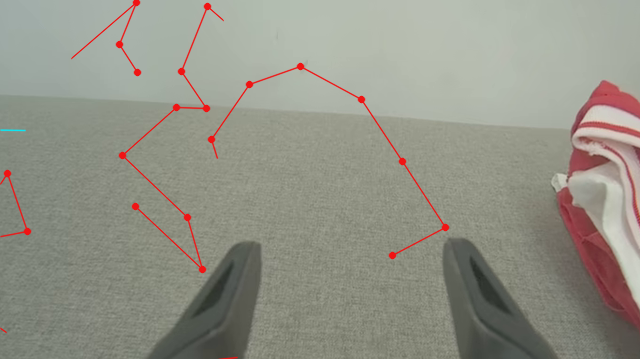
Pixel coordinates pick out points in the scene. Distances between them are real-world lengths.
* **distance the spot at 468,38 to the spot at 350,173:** 0.311m
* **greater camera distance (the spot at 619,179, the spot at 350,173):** the spot at 350,173
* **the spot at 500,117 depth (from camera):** 0.561m
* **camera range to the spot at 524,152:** 0.351m
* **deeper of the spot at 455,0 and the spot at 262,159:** the spot at 455,0
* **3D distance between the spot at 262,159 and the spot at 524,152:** 0.202m
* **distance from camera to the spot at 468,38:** 0.528m
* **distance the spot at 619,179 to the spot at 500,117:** 0.401m
